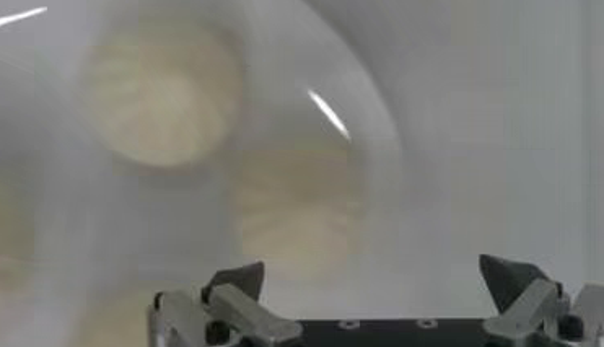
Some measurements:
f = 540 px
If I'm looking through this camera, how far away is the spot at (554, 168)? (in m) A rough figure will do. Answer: 0.39
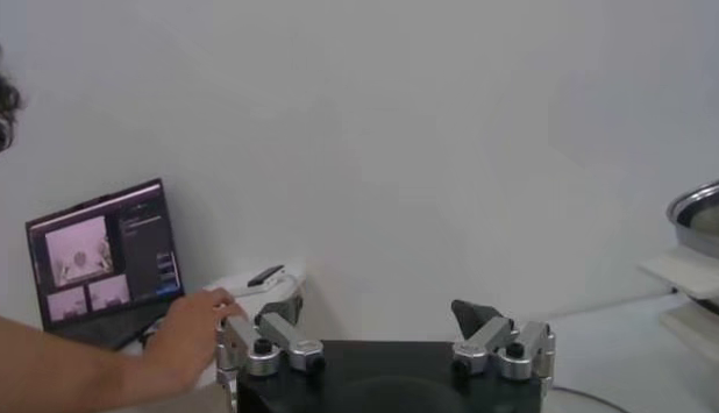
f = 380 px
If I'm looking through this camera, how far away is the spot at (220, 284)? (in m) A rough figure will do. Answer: 0.72
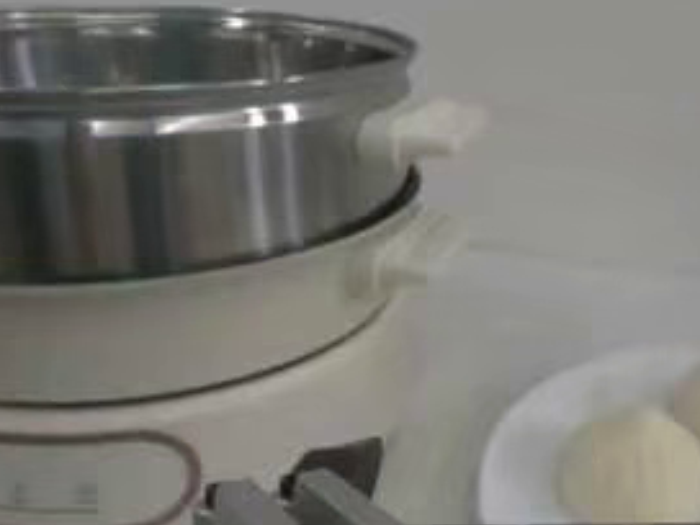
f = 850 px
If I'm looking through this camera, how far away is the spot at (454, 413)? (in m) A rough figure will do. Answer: 0.52
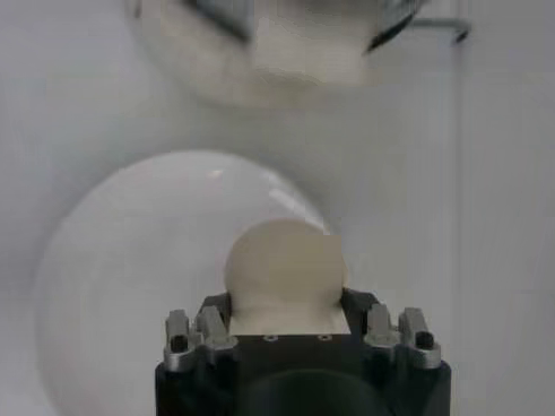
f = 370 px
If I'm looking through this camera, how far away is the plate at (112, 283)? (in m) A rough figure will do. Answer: 0.36
